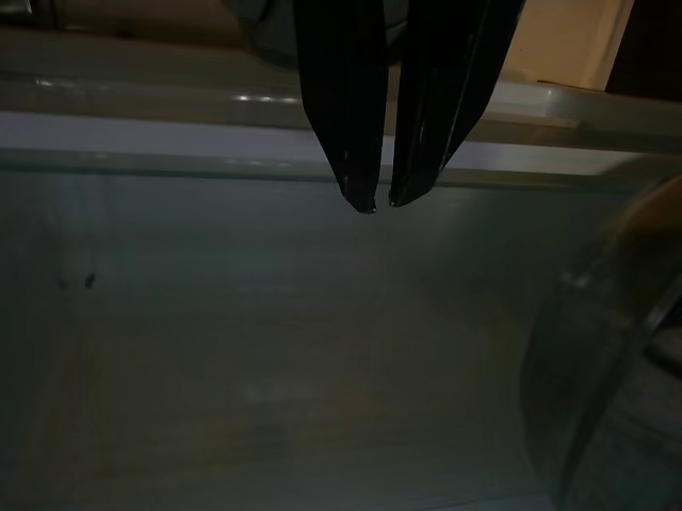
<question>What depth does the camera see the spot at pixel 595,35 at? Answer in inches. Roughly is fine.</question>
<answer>17 inches.</answer>
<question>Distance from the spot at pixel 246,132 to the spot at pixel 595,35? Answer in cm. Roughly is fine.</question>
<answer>46 centimeters.</answer>
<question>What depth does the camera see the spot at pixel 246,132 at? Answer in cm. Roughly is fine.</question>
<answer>16 centimeters.</answer>
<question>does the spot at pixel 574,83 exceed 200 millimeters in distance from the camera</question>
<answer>Yes.</answer>
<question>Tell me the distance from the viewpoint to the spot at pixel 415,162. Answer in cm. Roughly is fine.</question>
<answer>8 centimeters.</answer>
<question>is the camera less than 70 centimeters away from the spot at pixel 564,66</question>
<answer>Yes.</answer>
